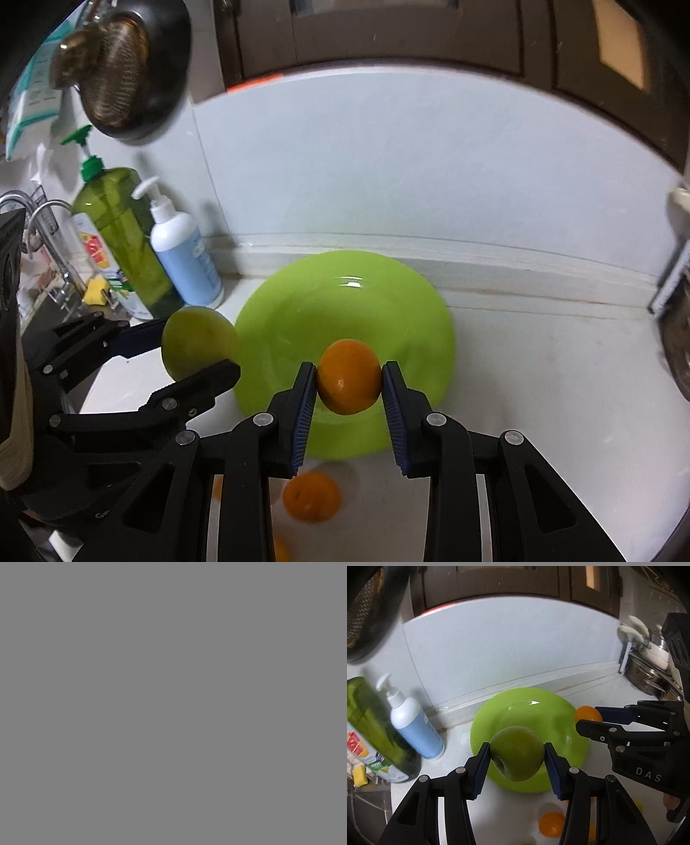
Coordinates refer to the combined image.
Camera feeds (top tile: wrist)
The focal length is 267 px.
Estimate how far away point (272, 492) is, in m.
0.17
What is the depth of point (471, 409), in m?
0.21
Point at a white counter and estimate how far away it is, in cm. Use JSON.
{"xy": [539, 389], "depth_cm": 21.1}
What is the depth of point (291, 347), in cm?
26.8
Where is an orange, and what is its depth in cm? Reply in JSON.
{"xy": [349, 376], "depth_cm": 10.7}
